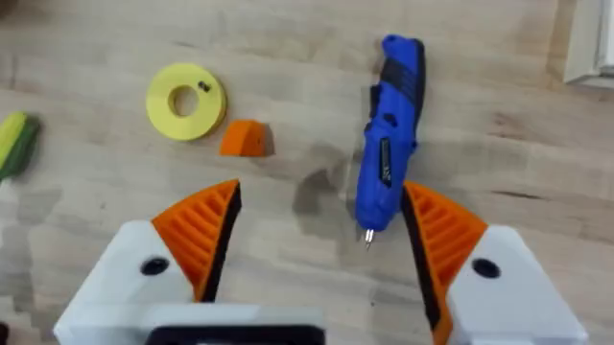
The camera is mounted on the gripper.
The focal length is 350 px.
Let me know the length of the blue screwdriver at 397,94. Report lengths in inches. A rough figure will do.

about 8 inches

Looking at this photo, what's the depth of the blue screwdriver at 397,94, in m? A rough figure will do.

about 0.35 metres

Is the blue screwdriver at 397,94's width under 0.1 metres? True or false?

true

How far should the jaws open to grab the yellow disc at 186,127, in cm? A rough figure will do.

about 9 centimetres

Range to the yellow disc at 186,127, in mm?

about 396 millimetres

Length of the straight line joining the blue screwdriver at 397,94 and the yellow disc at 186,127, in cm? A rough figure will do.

about 23 centimetres

